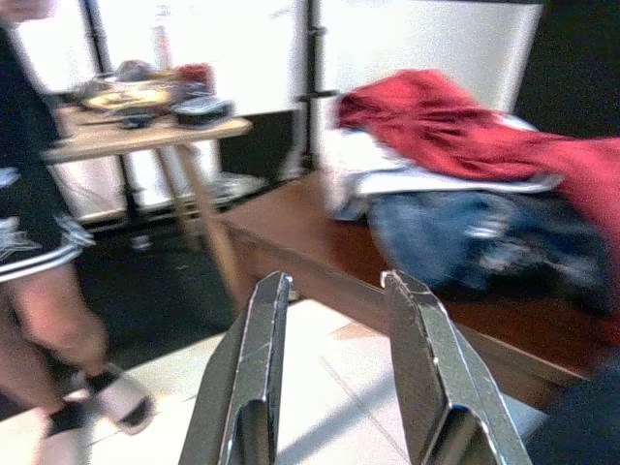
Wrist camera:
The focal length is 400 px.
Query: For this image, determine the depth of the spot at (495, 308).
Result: It's about 38.1 centimeters away.
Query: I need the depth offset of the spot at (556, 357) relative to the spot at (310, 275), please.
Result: My estimate is -14.8 centimeters.
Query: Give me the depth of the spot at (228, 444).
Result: Looks like 6.1 centimeters.
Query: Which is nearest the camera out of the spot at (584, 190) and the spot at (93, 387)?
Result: The spot at (584, 190) is the nearer one.
